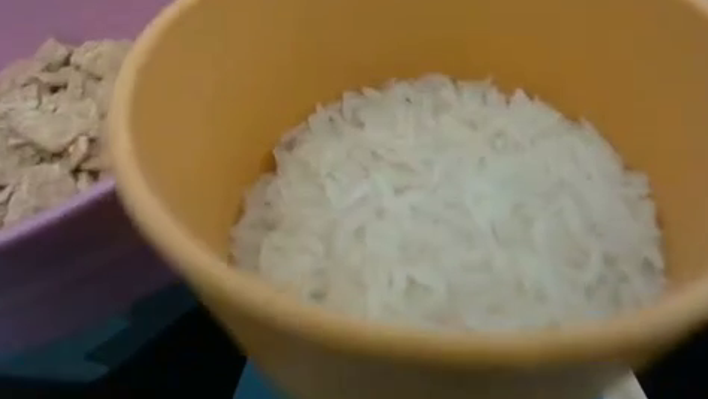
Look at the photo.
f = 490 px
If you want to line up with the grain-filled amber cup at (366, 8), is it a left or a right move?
I'd say left.
